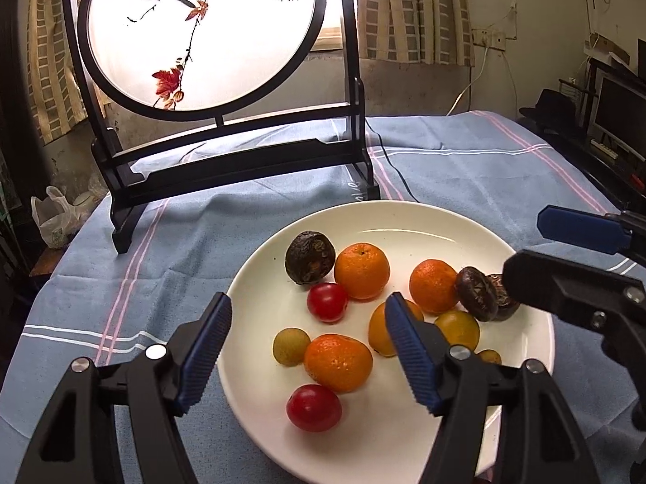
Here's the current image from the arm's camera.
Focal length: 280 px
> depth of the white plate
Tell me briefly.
Around 0.266 metres.
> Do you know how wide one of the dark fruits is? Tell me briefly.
0.038 metres, roughly.
